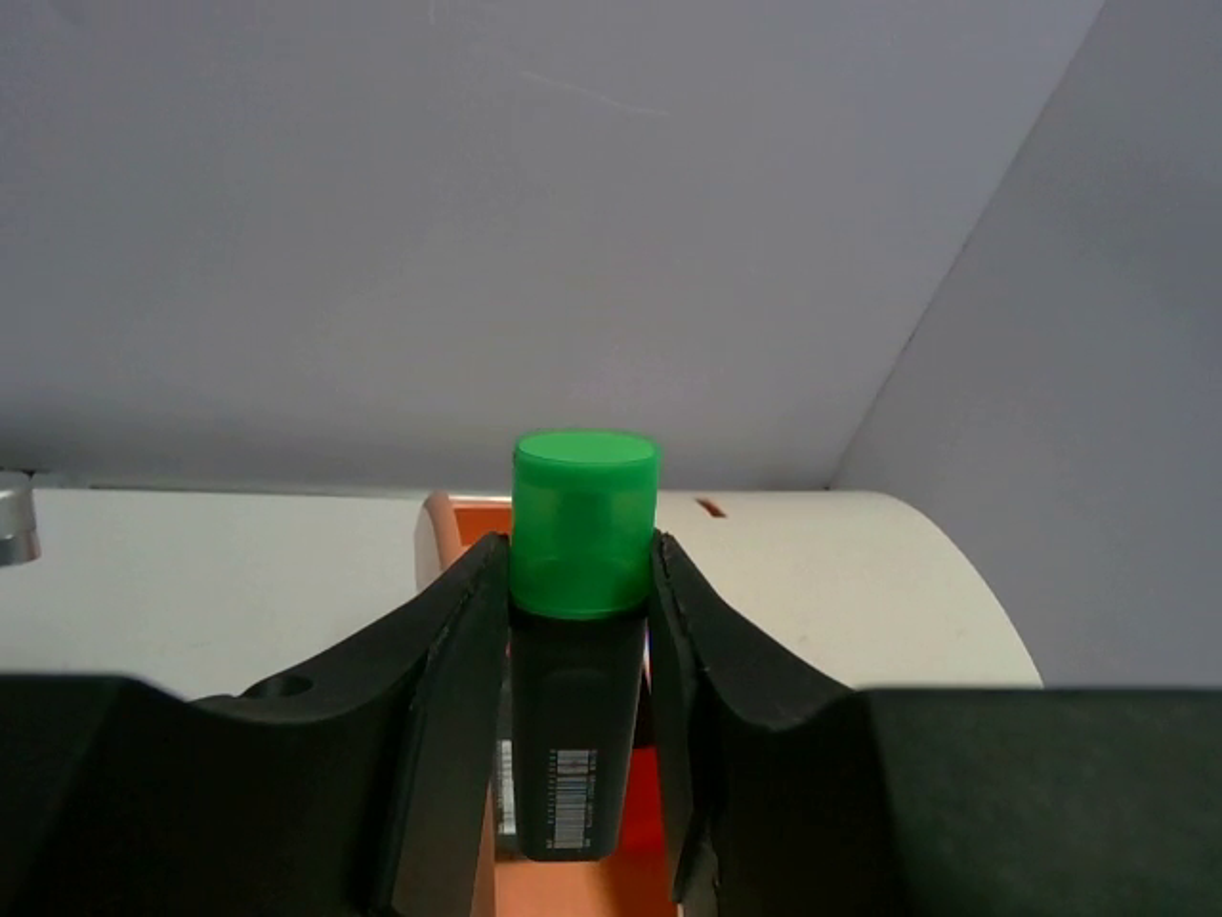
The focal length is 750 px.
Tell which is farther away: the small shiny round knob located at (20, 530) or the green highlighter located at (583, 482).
The small shiny round knob, I'd say.
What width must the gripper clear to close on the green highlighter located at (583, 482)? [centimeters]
The green highlighter located at (583, 482): about 2.4 cm.
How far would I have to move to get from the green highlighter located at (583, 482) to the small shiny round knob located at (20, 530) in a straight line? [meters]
I'd say 0.205 m.
